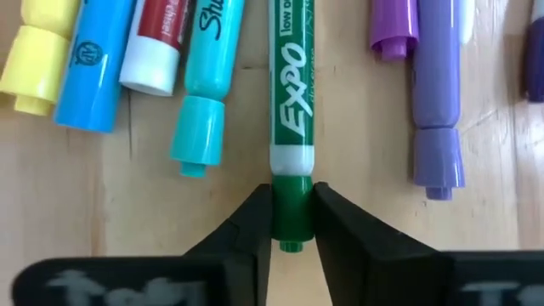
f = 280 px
- How far off is the green marker at [291, 127] from whoever took this picture?
- 9.6 centimeters.
- Find the distance between the purple marker at [438, 94] and the camera.
- The purple marker at [438, 94] sits about 10.5 centimeters away.
- Report the depth value at the teal marker at [205, 81].
- Close to 9.9 centimeters.
- What's the distance between the purple marker at [438, 94] and the green marker at [291, 127]?
- Somewhere around 5.9 centimeters.
- Tell me how far into the scene the surface at [470, 138] sits, measured from the camera.
- I'd say 11.8 centimeters.
- I'm trying to tell which is farther from the camera, the surface at [185, 137] or the surface at [167, 291].
- It's the surface at [185, 137].
